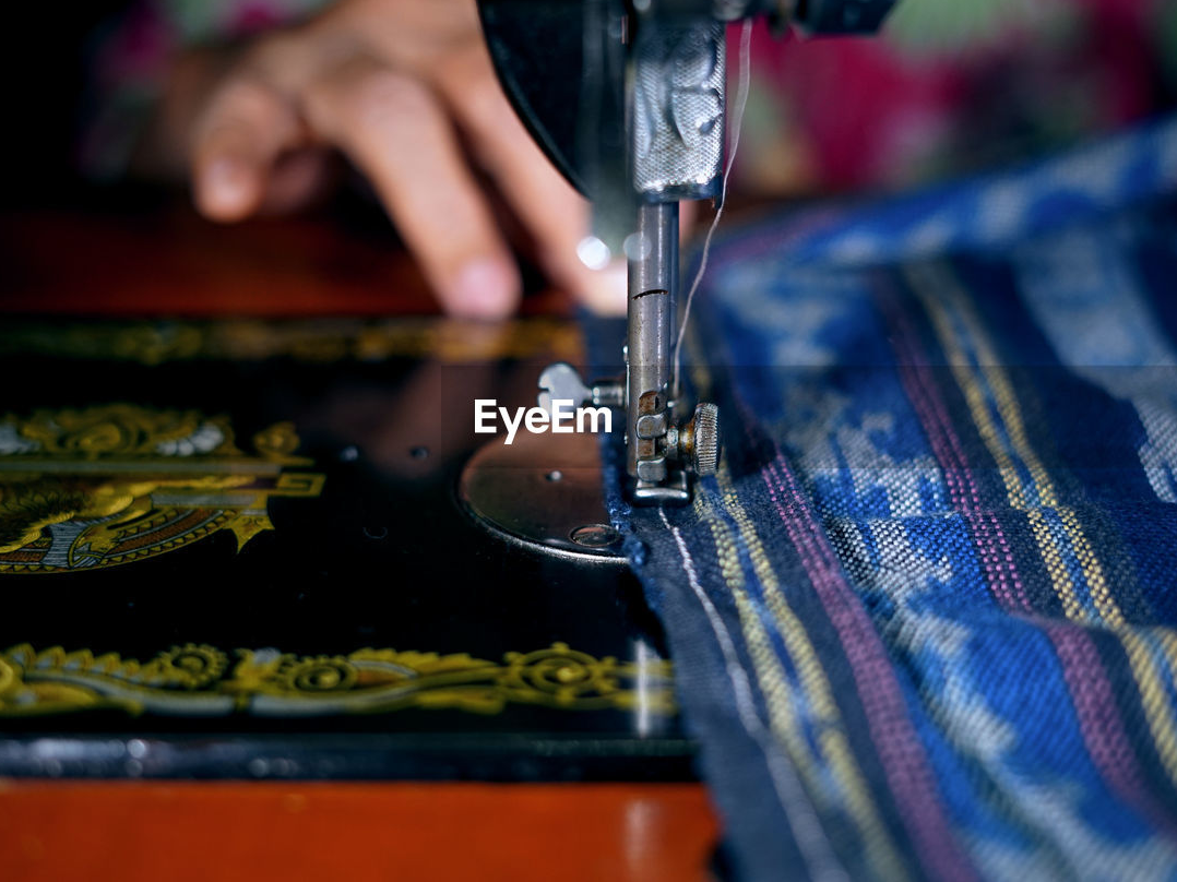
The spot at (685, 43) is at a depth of 20.1 cm.
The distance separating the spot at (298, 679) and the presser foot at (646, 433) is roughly 5.7 cm.
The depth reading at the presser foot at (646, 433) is 21.2 cm.
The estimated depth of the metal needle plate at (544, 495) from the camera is 22.3 cm.
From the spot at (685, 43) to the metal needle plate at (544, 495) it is 6.7 cm.
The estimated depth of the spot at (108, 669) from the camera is 18.9 cm.
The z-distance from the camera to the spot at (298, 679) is 18.8 cm.
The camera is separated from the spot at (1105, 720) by 17.8 cm.
